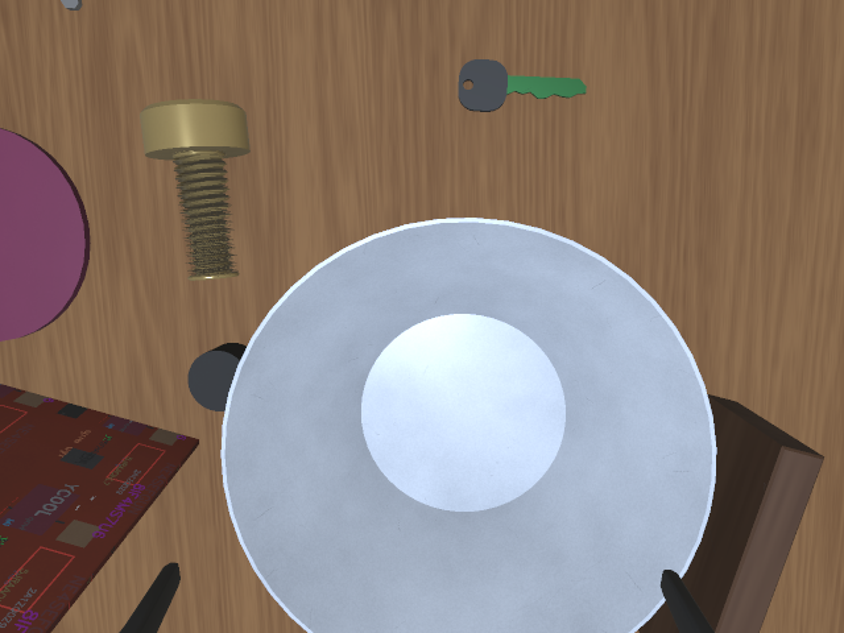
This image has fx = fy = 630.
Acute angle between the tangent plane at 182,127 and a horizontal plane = 9 deg
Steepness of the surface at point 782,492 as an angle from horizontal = 0 deg
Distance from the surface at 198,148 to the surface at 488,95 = 111 millimeters
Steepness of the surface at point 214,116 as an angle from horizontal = 43 deg
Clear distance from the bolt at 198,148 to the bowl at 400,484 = 42 millimeters
